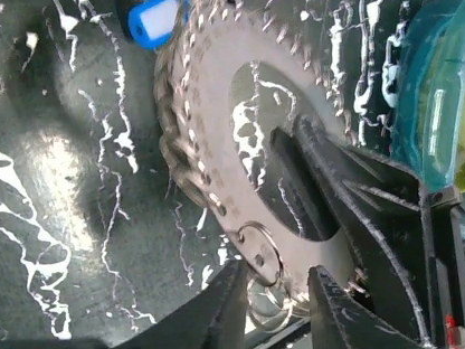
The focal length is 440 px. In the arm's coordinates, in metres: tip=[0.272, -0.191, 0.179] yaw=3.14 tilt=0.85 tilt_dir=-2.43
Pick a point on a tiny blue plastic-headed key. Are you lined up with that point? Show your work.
Tiny blue plastic-headed key: at (151, 20)
Where the gripper would land if lowered vertically: (279, 266)
Offset right in the picture ≈ 0.025 m, after correcting for the viewing angle (in raw pixels, the point is left of the landing spot)
Offset up in the picture ≈ 0.083 m
Picture right, in the arm's axes = (cos(yaw), sin(yaw)) = (cos(3.14), sin(3.14)) = (-1.000, 0.002)
Picture up, in the arm's axes = (-sin(yaw), cos(yaw)) = (-0.002, -1.000)
Move = offset right × picture right + offset up × picture up = 0.025 × (-1.000, 0.002) + 0.083 × (-0.002, -1.000) = (-0.025, -0.083) m
New position = tip + move = (0.272, -0.191) + (-0.025, -0.083) = (0.247, -0.274) m
Distance to move = √((-0.025)² + (-0.083)²) = 0.087 m
Lined up (within 0.02 m)? 0.087 ≥ 0.02, so no
